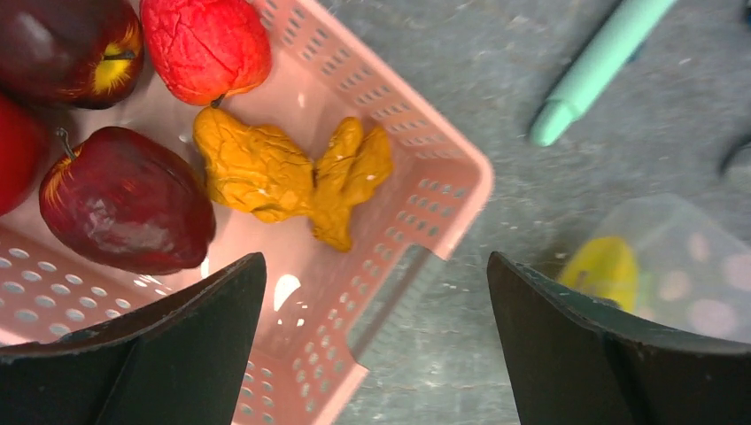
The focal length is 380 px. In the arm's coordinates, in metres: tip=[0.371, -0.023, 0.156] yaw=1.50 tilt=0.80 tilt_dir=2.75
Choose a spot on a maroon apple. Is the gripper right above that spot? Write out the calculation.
Maroon apple: pixel (126, 210)
Spot straight below the gripper: (322, 217)
Gap right in the image: about -0.106 m
Gap up in the image: about 0.016 m
Image right, in the arm's axes = (cos(yaw), sin(yaw)) = (cos(1.50), sin(1.50)) = (0.071, 0.997)
Image up, in the arm's axes = (-sin(yaw), cos(yaw)) = (-0.997, 0.071)
Move = gap right * image right + gap up * image up = -0.106 * (0.071, 0.997) + 0.016 * (-0.997, 0.071) = (-0.023, -0.105) m
Goal = tip + move = (0.371, -0.023) + (-0.023, -0.105) = (0.348, -0.128) m
Length of the move = sqrt((-0.023)^2 + (-0.105)^2) = 0.107 m
Lined up (within 0.02 m)? 0.107 >= 0.02, so no
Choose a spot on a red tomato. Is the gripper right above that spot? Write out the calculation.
Red tomato: pixel (24, 142)
Spot straight below the gripper: (322, 217)
Gap right in the image: about -0.151 m
Gap up in the image: about 0.048 m
Image right, in the arm's axes = (cos(yaw), sin(yaw)) = (cos(1.50), sin(1.50)) = (0.071, 0.997)
Image up, in the arm's axes = (-sin(yaw), cos(yaw)) = (-0.997, 0.071)
Move = gap right * image right + gap up * image up = -0.151 * (0.071, 0.997) + 0.048 * (-0.997, 0.071) = (-0.059, -0.147) m
Goal = tip + move = (0.371, -0.023) + (-0.059, -0.147) = (0.312, -0.170) m
Length of the move = sqrt((-0.059)^2 + (-0.147)^2) = 0.158 m
Lined up (within 0.02 m)? 0.158 >= 0.02, so no
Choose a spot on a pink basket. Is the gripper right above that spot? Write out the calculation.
Pink basket: pixel (332, 81)
Spot straight below the gripper: (322, 217)
Gap right in the image: about 0.009 m
Gap up in the image: about 0.092 m
Image right, in the arm's axes = (cos(yaw), sin(yaw)) = (cos(1.50), sin(1.50)) = (0.071, 0.997)
Image up, in the arm's axes = (-sin(yaw), cos(yaw)) = (-0.997, 0.071)
Move = gap right * image right + gap up * image up = 0.009 * (0.071, 0.997) + 0.092 * (-0.997, 0.071) = (-0.091, 0.016) m
Goal = tip + move = (0.371, -0.023) + (-0.091, 0.016) = (0.280, -0.007) m
Length of the move = sqrt((-0.091)^2 + 0.016^2) = 0.092 m
Lined up (within 0.02 m)? 0.092 >= 0.02, so no
